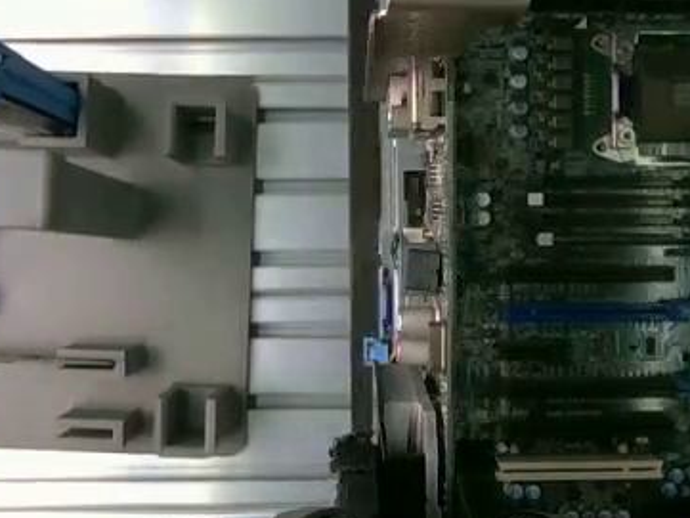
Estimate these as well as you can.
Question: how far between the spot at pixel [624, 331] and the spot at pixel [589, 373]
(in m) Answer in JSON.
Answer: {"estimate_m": 0.029}

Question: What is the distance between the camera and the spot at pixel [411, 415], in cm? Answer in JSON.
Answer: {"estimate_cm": 15.0}

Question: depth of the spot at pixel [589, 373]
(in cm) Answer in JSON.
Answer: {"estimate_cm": 39.7}

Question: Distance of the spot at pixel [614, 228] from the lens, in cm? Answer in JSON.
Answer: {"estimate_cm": 39.5}

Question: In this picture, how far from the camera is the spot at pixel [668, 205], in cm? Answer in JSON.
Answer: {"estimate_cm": 39.4}

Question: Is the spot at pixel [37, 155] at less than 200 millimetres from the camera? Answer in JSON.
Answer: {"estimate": false}

